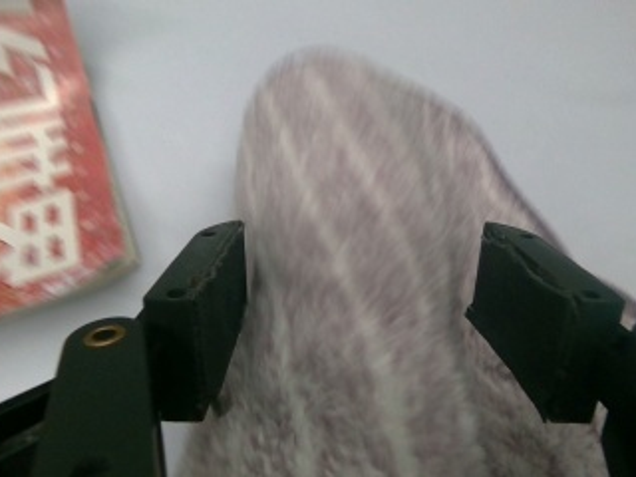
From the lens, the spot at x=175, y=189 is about 169 mm away.
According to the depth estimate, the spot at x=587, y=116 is 209 mm from the camera.
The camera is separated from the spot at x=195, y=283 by 74 mm.
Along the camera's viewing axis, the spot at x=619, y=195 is 183 mm out.
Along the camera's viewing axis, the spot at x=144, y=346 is 63 mm out.
